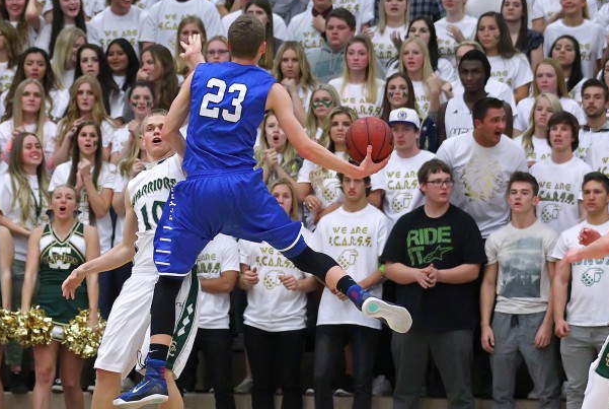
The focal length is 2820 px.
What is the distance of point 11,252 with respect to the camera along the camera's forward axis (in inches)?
930

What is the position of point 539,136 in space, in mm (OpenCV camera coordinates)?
(1981, -573, 23818)

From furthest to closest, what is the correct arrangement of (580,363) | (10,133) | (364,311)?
(10,133) > (580,363) > (364,311)

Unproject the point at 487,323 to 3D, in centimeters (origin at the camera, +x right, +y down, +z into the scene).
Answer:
(144, 93, 2213)

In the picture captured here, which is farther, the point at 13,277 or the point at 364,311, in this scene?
the point at 13,277

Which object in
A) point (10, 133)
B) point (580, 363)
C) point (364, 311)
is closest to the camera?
point (364, 311)

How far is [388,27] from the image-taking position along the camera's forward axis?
2698 centimetres

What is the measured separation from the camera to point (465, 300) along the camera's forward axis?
2214 cm

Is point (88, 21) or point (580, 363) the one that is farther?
point (88, 21)

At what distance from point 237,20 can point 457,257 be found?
591cm

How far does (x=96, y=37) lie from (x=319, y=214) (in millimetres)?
6082

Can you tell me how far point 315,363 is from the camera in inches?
880

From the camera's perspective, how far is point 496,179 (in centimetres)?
2289

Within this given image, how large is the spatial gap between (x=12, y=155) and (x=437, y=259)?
170 inches

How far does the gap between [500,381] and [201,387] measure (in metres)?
3.03

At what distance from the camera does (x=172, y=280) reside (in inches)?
651

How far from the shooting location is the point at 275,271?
22.8 meters

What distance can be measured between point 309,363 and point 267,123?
2.08 metres

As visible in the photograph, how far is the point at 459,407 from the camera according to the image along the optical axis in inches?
862

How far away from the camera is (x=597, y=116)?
23719 mm

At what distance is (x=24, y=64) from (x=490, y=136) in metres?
5.90

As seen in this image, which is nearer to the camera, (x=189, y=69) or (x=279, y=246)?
(x=279, y=246)

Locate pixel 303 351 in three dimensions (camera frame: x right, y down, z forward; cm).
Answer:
(-1, 120, 2311)
